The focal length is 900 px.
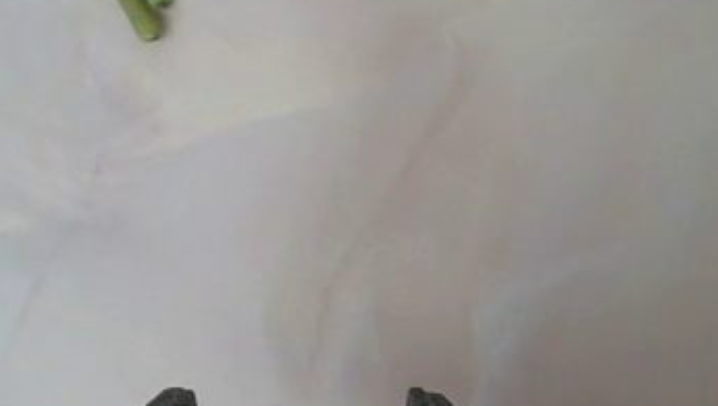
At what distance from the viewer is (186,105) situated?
0.20 m

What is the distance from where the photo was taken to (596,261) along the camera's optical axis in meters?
0.15

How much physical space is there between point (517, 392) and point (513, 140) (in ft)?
0.15

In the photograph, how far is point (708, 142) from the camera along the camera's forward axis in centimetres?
14.5

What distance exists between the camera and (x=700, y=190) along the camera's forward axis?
0.480ft

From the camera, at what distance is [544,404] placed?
16.1cm

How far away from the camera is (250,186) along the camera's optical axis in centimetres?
18.9

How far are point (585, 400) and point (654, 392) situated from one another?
0.01 m

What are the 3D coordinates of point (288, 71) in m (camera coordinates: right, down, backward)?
(-0.014, -0.026, -0.182)

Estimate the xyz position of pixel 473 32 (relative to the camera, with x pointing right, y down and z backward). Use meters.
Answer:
(0.020, -0.029, -0.162)

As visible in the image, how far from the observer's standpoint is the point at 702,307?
0.483 feet

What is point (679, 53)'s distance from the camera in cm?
14.7

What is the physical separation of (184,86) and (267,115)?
0.02 metres

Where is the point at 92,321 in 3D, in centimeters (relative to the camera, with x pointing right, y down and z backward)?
(-6.6, 2.9, -21.5)

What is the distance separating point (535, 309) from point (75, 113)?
11.8cm

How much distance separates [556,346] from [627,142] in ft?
0.12

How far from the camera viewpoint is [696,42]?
0.14m

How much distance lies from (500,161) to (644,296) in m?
0.03
